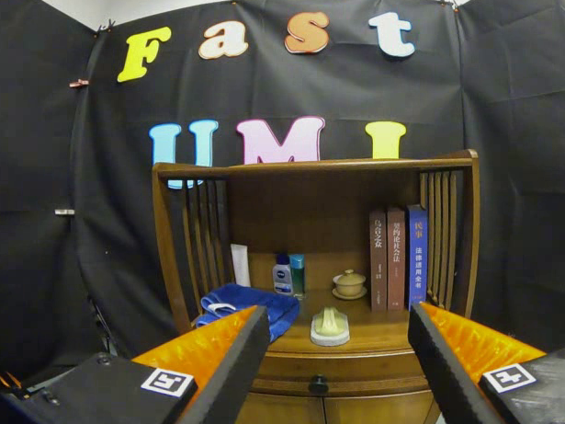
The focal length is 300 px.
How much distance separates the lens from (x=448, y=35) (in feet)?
3.403

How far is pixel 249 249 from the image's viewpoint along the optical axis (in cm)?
86.0

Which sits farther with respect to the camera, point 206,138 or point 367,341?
point 206,138

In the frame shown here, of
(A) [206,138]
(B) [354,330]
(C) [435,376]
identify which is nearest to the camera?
(C) [435,376]

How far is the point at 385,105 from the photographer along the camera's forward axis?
1.090 meters

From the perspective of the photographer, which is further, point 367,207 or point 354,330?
point 367,207

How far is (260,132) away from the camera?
1.159m

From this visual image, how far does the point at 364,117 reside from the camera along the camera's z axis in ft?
3.621

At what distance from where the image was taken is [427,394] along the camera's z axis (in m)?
0.441

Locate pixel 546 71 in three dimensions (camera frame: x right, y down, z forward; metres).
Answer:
(0.884, -0.547, 0.620)

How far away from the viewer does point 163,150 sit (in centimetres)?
121.1

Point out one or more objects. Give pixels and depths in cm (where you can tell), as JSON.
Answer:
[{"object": "crumpled blue cloth", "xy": [249, 303]}, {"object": "wooden cabinet", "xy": [312, 303], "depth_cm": 74.3}, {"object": "single dark round knob", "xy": [318, 385], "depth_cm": 46.4}, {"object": "small white bottle", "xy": [282, 275], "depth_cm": 80.0}]

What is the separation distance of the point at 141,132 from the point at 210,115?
0.347m

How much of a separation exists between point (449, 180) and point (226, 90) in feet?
3.329

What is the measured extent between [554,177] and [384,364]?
32.28 inches

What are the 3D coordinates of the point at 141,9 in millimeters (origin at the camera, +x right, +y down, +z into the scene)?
(-920, -1290, 1232)

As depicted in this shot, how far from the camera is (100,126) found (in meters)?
1.245

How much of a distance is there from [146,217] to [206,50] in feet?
2.955
